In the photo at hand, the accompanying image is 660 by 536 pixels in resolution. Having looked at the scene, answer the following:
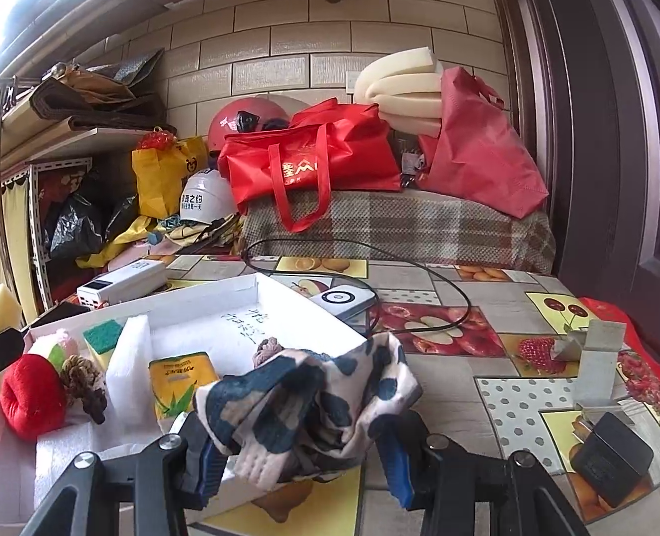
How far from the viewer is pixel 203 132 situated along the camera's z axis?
95.8cm

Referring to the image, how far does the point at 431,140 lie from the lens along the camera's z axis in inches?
27.99

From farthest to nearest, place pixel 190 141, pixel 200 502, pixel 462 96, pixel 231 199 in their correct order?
pixel 190 141 > pixel 231 199 > pixel 462 96 > pixel 200 502

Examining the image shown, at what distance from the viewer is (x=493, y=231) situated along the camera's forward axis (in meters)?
0.579

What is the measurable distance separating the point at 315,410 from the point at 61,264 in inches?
46.38

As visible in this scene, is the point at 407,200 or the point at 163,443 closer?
the point at 163,443

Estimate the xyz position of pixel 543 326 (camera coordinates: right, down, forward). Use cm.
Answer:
(28.7, 6.7, 33.4)

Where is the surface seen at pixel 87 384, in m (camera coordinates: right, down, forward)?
(-0.175, 0.079, 0.160)

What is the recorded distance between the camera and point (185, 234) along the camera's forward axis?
0.766 meters

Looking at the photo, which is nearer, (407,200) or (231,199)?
(407,200)

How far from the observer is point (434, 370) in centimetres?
26.6

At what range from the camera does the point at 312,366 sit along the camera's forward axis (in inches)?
2.69

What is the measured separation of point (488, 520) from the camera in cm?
11.7

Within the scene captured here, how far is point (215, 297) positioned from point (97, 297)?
17.6cm

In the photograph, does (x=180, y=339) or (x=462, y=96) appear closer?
(x=180, y=339)

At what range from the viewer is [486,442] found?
0.586 feet

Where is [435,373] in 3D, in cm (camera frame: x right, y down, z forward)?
(9.9, 9.4, 26.1)

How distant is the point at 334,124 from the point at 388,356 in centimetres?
63.6

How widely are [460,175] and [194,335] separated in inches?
22.70

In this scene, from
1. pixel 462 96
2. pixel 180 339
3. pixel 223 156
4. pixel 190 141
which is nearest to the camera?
pixel 180 339

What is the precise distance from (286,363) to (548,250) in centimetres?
71.8

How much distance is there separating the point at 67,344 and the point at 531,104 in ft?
3.408

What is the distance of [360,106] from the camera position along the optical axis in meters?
0.630
